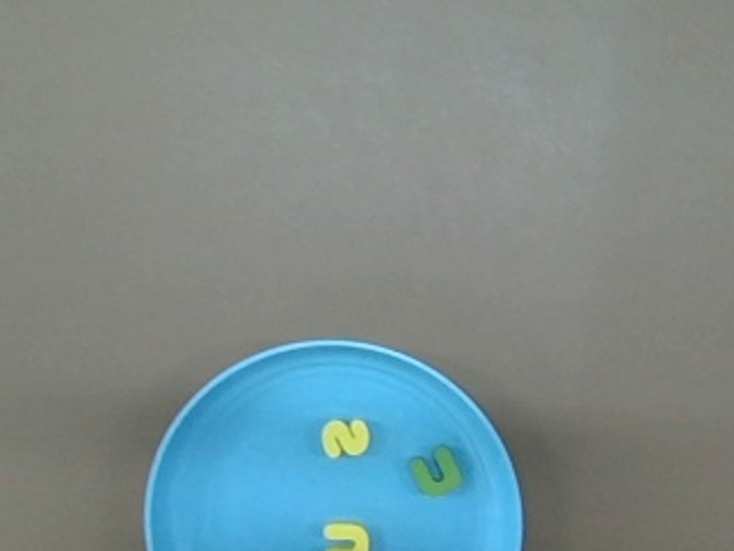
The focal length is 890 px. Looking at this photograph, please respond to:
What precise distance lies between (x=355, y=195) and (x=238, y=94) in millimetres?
78

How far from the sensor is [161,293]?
47.4 cm

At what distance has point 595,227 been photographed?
46.5 cm

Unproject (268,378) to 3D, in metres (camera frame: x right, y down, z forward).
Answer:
(-0.052, 0.054, 0.462)

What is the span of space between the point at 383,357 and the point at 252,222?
9.9 centimetres

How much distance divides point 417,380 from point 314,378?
0.054m

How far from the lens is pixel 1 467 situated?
0.481 m

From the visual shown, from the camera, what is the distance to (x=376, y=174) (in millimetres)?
468

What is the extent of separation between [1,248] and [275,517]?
205 millimetres

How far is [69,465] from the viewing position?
1.574 feet

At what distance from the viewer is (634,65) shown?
46.1 centimetres

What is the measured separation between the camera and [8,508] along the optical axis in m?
0.482

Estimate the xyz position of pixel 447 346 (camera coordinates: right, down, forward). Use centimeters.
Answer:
(4.2, 3.8, 47.0)

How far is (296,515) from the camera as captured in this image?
1.543 feet

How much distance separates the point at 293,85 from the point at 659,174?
193mm

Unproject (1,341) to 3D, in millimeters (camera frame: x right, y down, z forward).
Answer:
(-198, 36, 478)

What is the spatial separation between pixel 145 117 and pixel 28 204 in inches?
3.05

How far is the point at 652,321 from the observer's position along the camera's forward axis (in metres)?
0.465
